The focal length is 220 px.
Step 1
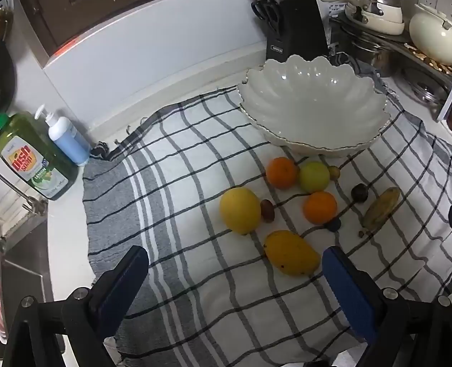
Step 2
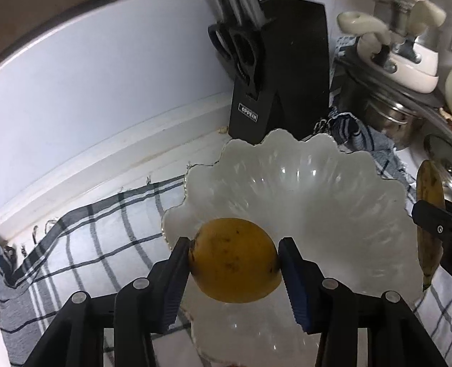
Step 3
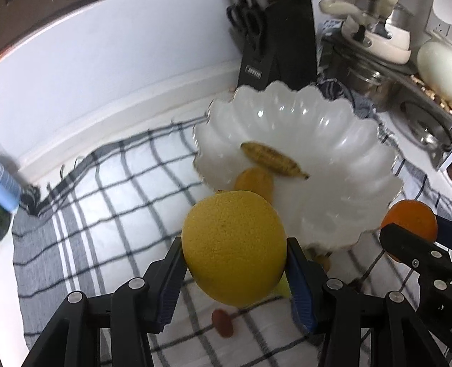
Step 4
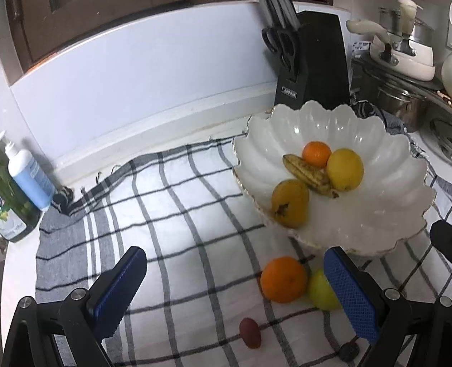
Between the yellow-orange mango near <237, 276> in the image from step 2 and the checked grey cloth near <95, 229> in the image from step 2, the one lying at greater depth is the checked grey cloth.
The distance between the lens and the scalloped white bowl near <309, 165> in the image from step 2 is 270 mm.
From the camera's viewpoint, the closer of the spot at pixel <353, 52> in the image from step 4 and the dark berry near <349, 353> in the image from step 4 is the dark berry near <349, 353> in the image from step 4.
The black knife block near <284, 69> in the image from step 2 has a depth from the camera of 222 mm.
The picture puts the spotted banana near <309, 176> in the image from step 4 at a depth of 280 mm.
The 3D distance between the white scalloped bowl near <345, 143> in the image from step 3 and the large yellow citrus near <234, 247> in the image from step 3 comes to 318 mm.
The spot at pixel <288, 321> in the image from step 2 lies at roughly 190 mm from the camera.
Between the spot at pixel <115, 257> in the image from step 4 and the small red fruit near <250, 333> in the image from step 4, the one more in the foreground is the small red fruit near <250, 333> in the image from step 4.
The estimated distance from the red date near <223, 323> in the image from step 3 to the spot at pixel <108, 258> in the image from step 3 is 168 mm.
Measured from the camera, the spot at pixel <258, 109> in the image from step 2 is 283 mm away.
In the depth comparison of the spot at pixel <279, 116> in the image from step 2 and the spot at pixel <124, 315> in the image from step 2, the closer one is the spot at pixel <124, 315> in the image from step 2.
